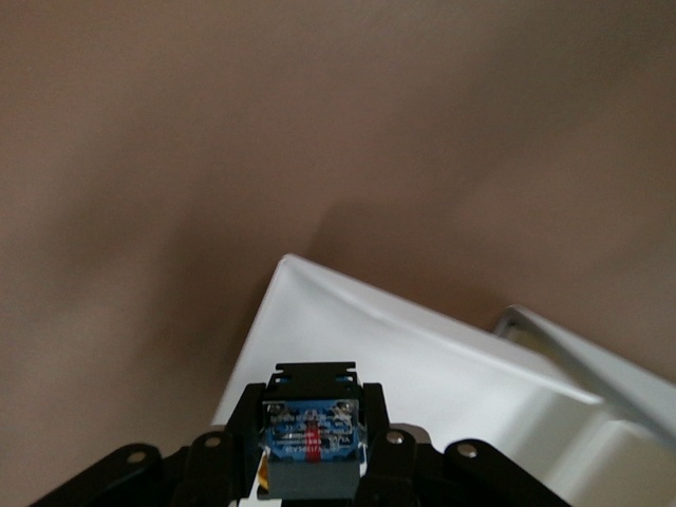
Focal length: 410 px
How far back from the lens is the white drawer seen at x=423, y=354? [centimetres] approx. 33.8 cm
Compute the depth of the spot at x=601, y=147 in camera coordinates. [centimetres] approx. 35.3 cm
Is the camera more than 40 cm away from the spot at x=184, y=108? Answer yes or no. no
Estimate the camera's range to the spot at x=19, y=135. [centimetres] approx. 31.8 cm
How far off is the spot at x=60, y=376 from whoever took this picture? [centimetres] approx. 37.9 cm
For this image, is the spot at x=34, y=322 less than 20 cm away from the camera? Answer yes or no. no
